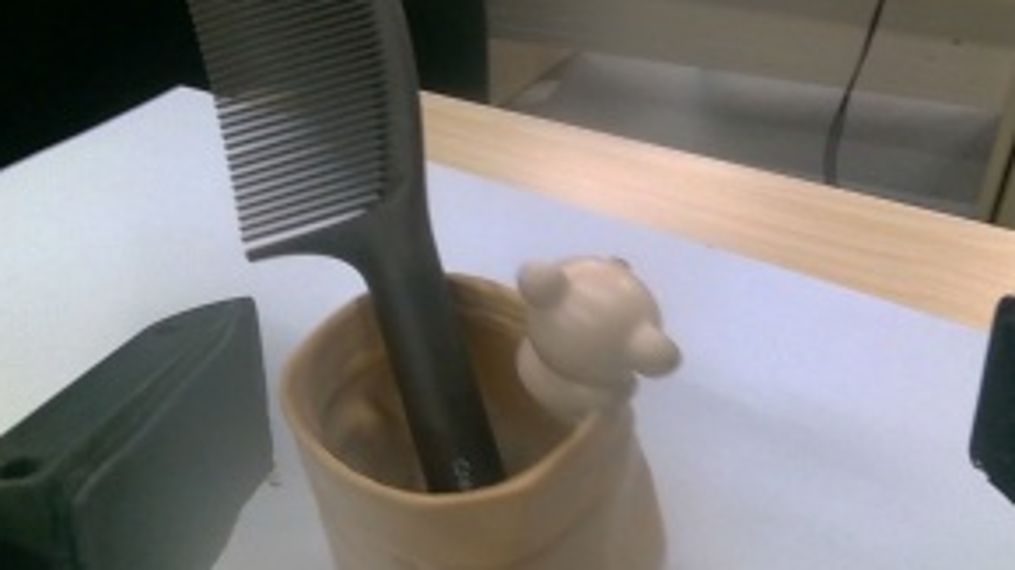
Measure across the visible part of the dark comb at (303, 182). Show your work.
Real span ≈ 4.7 cm
Edge pixels: (235, 201), (421, 151)
Span in the image = √((421 - 235)² + (201 - 151)²) = 193 px
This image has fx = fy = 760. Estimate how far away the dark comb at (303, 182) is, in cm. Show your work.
Distance from the camera = focal length · real span / span in the image = 760 · 4.7 / 193 = 18.5 cm
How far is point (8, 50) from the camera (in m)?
0.708
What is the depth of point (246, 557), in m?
0.222
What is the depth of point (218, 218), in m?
0.379
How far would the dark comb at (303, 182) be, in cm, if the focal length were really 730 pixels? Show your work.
Distance from the camera = focal length · real span / span in the image = 730 · 4.7 / 193 = 17.8 cm
